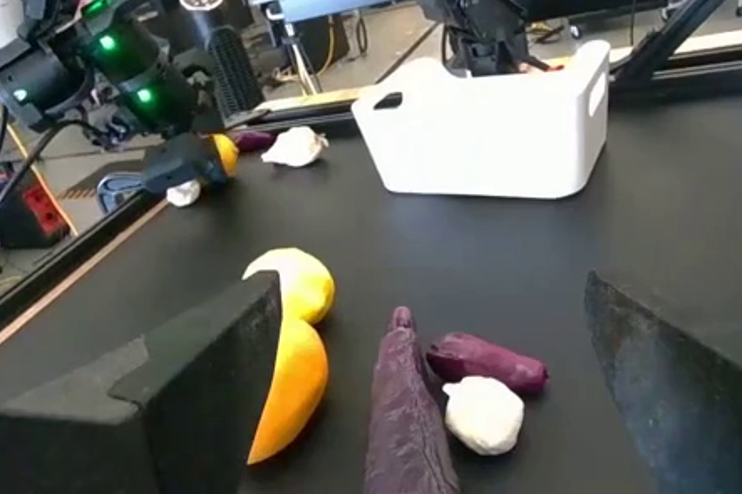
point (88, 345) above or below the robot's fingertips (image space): Below.
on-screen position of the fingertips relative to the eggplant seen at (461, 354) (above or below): Above.
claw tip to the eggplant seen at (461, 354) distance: 7 in.
